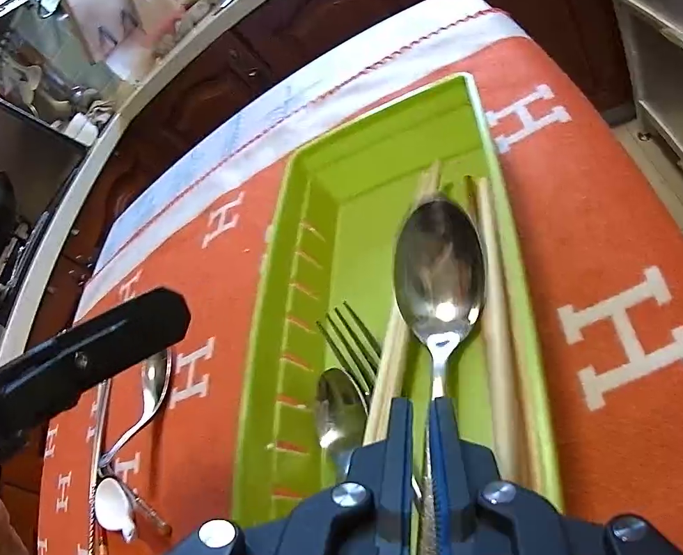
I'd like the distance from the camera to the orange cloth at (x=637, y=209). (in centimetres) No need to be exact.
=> about 15 centimetres
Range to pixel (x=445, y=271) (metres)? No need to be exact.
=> about 0.17 metres
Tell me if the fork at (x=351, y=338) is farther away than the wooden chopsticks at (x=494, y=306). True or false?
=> true
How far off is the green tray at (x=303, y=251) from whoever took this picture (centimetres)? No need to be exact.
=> about 23 centimetres
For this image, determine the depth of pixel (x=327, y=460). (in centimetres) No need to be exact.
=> about 18 centimetres
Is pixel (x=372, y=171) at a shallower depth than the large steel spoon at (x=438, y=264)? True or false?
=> false
